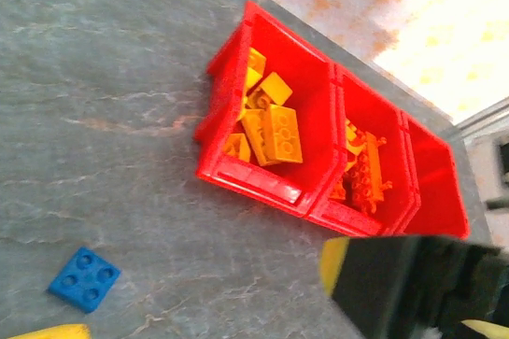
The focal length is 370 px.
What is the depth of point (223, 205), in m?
0.351
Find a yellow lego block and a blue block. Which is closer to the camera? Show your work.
Yellow lego block: at (281, 132), depth: about 37.9 cm
Blue block: at (88, 276), depth: about 23.9 cm
Comparison: 23.9 < 37.9
Closer to the camera: blue block
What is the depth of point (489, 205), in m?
0.186
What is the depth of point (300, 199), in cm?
35.7
